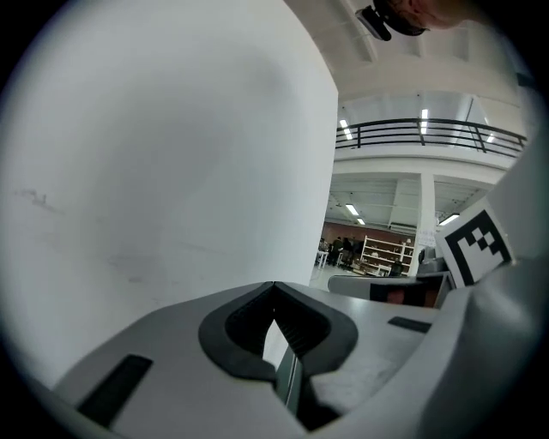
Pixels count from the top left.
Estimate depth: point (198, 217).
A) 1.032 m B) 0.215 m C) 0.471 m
B

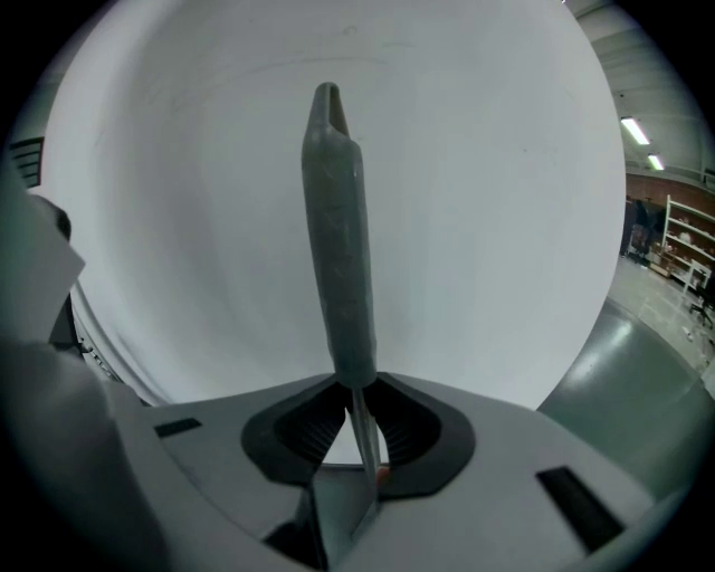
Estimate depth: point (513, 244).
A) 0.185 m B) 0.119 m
A

